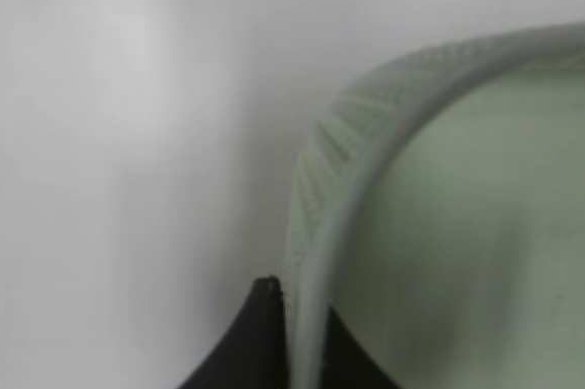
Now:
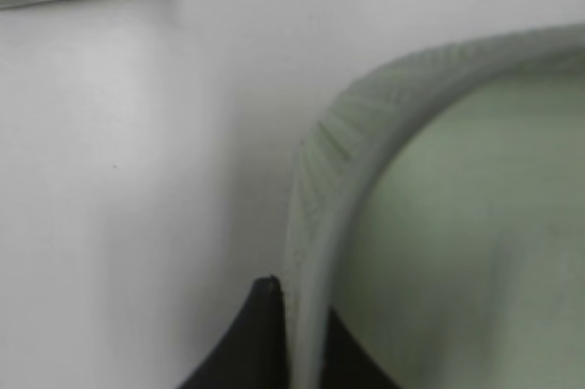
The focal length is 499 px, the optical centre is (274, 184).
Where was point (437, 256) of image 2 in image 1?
[439, 209]
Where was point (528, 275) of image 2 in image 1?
[528, 228]
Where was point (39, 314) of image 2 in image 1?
[55, 262]
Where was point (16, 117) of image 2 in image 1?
[27, 70]
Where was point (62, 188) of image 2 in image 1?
[73, 141]
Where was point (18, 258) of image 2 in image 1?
[33, 209]
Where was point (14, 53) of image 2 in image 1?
[22, 6]
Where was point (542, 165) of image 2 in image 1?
[547, 119]
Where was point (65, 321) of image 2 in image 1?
[80, 269]
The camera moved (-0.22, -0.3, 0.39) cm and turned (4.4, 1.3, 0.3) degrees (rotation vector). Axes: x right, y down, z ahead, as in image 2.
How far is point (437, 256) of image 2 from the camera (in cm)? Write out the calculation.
In image 1: (439, 209)
Lens distortion: small
Without the rotation = (439, 209) rotated by (-4.4, -1.3, -0.3) degrees = (428, 246)
Parallax in y = 246 − 256 = -10 px
Pixels from centre = 246 − 184 = 62 px
Depth = (focal length × move down − pixels from centre × move ahead) / parallax = (499 × (-0.3) − 62 × 0.39) / (-10) = (-149.7 − 24.18) / (-10) = -173.88 / (-10) = 17.4 cm
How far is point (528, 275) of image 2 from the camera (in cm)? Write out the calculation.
In image 1: (528, 228)
Lens distortion: small
Without the rotation = (528, 228) rotated by (-4.4, -1.3, -0.3) degrees = (517, 265)
Parallax in x = 517 − 528 = -11 px
Pixels from centre = 517 − 274 = 243 px
Depth = (focal length × move right − pixels from centre × move ahead) / parallax = (499 × (-0.22) − 243 × 0.39) / (-11) = (-109.78 − 94.77) / (-11) = -204.55 / (-11) = 18.6 cm
